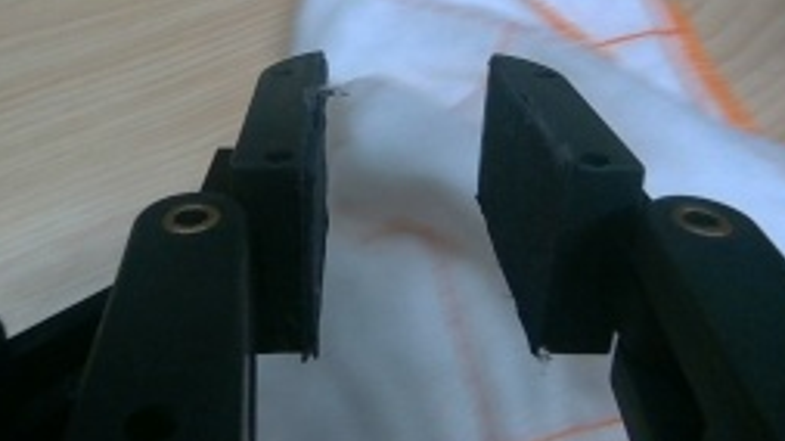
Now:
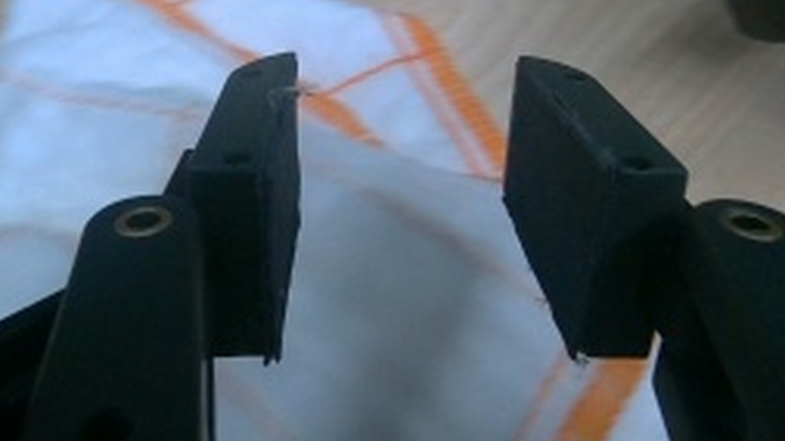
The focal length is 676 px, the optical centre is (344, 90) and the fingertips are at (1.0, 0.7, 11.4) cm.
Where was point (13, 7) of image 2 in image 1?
out of view
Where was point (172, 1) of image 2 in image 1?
out of view
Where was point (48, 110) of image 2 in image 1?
[380, 7]
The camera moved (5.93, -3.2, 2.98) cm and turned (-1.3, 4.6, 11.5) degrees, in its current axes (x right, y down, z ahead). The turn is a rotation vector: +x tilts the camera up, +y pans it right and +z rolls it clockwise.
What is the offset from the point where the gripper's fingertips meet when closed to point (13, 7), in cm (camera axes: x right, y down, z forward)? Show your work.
In image 1: out of view, so can't triangulate
Depth by eye ~ 18.1 cm
Right of the camera = (x - centre x) * depth / focal length = (13 - 344) * 18.1 / 676 = -8.9 cm
Down from the camera = (y - centre y) * depth / focal length = (7 - 90) * 18.1 / 676 = -2.2 cm
Offset = (right, down, depth) - fingertips = (-8.9, -2.2, 18.1) - (1.0, 0.7, 11.4) = (-9.9, -2.9, 6.7) cm
Between the fingers? no
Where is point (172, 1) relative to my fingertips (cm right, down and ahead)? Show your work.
In image 1: out of view, so can't triangulate
Depth by eye ~ 18.8 cm
Right of the camera = (x - centre x) * depth / focal length = (172 - 344) * 18.8 / 676 = -4.8 cm
Down from the camera = (y - centre y) * depth / focal length = (1 - 90) * 18.8 / 676 = -2.5 cm
Offset = (right, down, depth) - fingertips = (-4.8, -2.5, 18.8) - (1.0, 0.7, 11.4) = (-5.8, -3.2, 7.4) cm
Between the fingers? no
